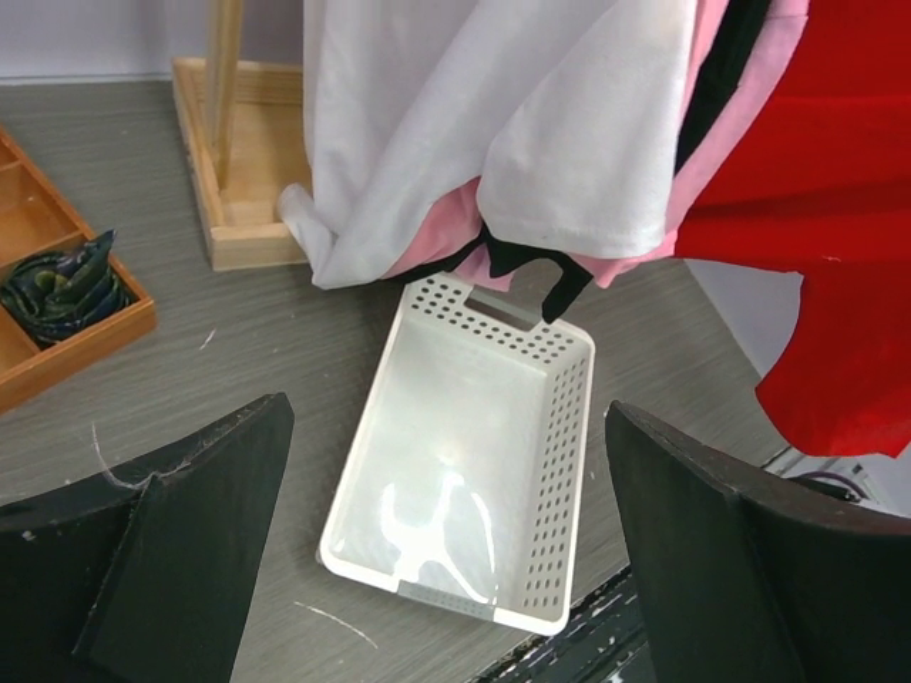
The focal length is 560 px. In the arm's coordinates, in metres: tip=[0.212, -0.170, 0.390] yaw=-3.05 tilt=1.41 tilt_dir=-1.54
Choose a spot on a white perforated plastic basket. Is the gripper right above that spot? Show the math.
White perforated plastic basket: pixel (453, 515)
Spot straight below the gripper: (287, 574)
Offset right in the image ≈ 0.145 m
Offset up in the image ≈ 0.059 m
Image right, in the arm's axes = (cos(yaw), sin(yaw)) = (cos(-3.05), sin(-3.05)) = (-0.996, -0.091)
Image up, in the arm's axes = (-sin(yaw), cos(yaw)) = (0.091, -0.996)
Move = offset right × image right + offset up × image up = 0.145 × (-0.996, -0.091) + 0.059 × (0.091, -0.996) = (-0.139, -0.072) m
Target = tip + move = (0.212, -0.170) + (-0.139, -0.072) = (0.073, -0.242) m
Length of the move = √((-0.139)² + (-0.072)²) = 0.157 m
Lined up (within 0.02 m)? 0.157 ≥ 0.02, so no
